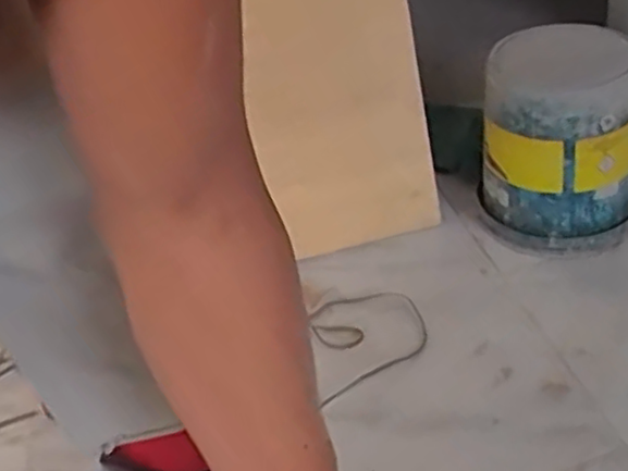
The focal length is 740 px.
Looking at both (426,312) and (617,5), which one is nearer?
(426,312)

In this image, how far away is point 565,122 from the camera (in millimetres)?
1292

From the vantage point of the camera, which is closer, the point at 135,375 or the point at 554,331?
the point at 135,375

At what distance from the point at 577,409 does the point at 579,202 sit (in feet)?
1.440

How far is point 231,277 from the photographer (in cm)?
36.9

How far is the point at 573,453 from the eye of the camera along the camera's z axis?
102.4cm

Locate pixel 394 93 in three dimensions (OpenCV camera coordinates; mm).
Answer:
(159, -275, 1432)

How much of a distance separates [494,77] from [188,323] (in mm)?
1134

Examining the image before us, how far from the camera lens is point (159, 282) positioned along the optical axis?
14.84 inches

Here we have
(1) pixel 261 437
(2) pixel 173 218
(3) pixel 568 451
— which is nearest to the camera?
(2) pixel 173 218

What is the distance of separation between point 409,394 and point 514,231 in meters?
0.423

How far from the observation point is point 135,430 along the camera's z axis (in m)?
0.554

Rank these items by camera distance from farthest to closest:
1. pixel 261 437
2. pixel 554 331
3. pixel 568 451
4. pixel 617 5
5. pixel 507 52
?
pixel 617 5
pixel 507 52
pixel 554 331
pixel 568 451
pixel 261 437

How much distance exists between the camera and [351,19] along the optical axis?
1.415 meters

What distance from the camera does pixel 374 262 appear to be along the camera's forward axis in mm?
1466

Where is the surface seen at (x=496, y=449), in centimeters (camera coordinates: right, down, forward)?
(27.1, 31.7, 106.6)

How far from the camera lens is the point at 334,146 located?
1.508 meters

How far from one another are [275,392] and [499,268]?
3.527 feet

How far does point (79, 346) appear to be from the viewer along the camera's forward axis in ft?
1.707

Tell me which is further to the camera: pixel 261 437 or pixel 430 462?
pixel 430 462

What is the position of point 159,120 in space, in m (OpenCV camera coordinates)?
(-0.060, -0.046, 0.306)

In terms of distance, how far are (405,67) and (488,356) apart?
0.565 m

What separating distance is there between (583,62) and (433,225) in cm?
43.8
